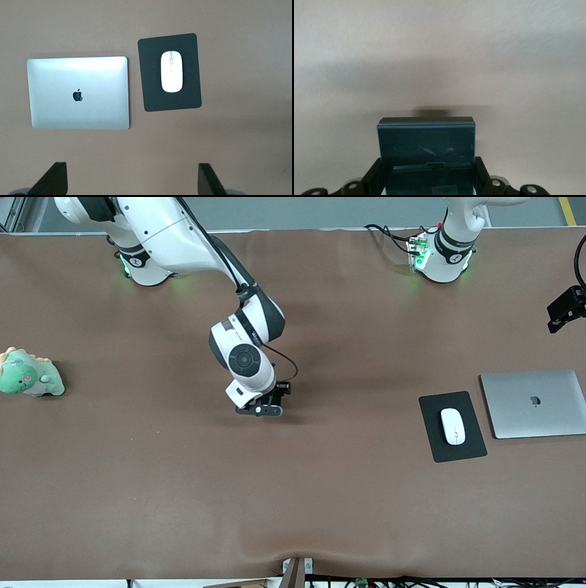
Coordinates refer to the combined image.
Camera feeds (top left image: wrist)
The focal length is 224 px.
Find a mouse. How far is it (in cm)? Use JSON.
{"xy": [172, 71], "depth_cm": 61.3}
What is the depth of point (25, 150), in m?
0.700
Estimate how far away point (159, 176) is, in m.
0.668
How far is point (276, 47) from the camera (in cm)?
59.6
